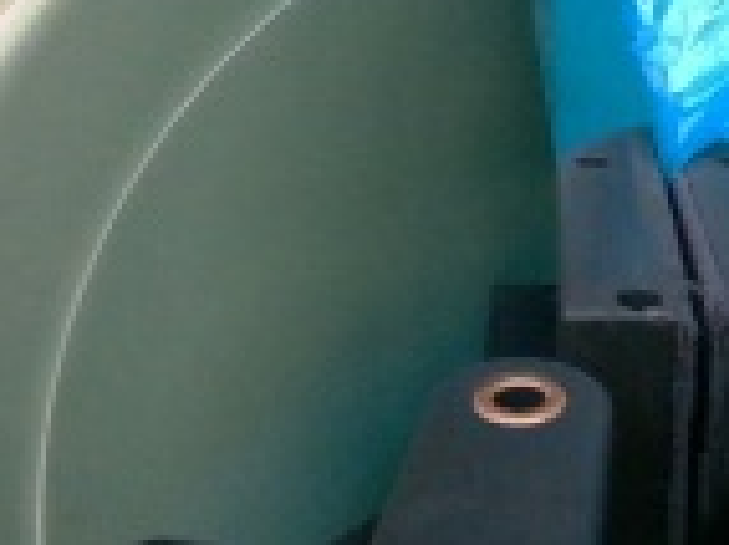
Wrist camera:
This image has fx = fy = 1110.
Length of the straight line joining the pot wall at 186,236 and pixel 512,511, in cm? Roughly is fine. about 12 cm
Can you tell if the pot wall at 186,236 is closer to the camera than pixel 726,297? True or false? false
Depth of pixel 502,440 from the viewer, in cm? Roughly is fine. about 7 cm
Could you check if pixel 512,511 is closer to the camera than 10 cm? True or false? true
